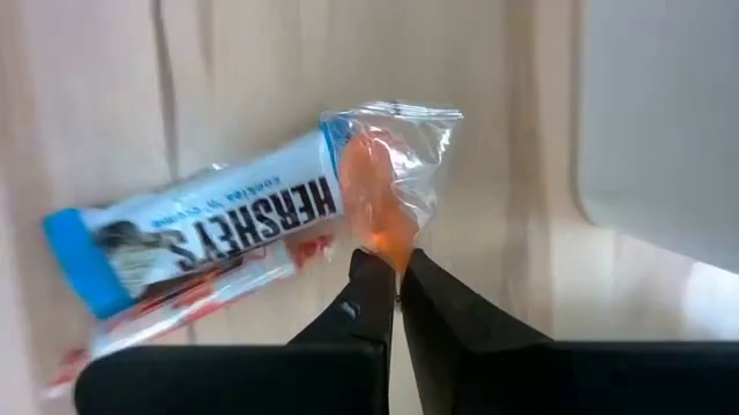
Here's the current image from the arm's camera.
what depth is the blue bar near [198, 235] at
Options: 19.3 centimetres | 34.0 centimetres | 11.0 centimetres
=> 11.0 centimetres
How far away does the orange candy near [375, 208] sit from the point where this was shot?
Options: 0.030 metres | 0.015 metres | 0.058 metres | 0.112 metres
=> 0.112 metres
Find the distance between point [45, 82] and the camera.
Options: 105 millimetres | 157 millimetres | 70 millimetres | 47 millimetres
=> 105 millimetres
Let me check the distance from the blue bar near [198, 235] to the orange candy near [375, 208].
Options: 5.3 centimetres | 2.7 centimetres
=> 5.3 centimetres
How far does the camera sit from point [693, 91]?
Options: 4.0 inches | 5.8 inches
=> 4.0 inches
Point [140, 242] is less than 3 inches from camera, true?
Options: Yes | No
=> No
